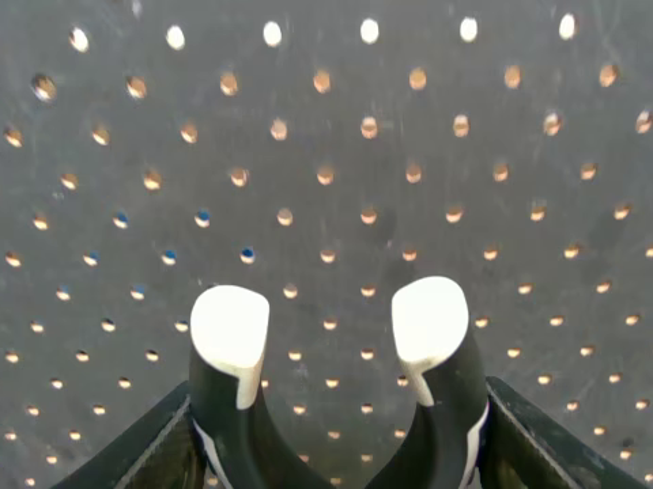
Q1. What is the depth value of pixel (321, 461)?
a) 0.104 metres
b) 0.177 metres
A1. b)

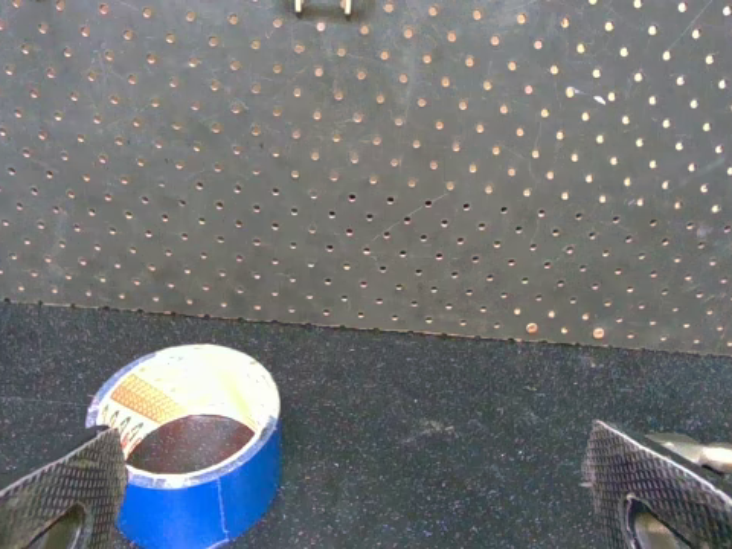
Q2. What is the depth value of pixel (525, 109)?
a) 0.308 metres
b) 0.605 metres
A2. a)

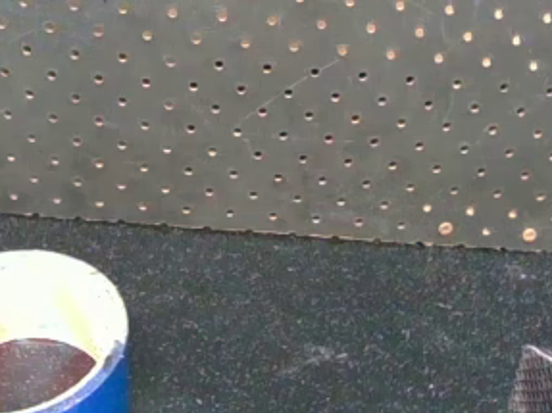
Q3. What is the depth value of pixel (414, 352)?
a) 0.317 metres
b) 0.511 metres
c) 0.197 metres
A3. a)

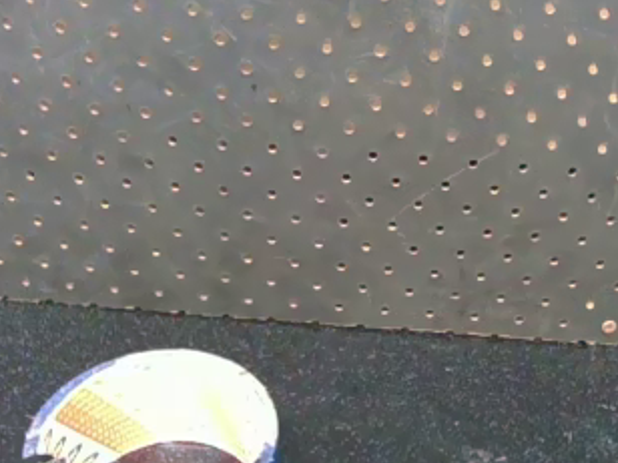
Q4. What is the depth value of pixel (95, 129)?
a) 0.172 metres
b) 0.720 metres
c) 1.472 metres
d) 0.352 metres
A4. d)

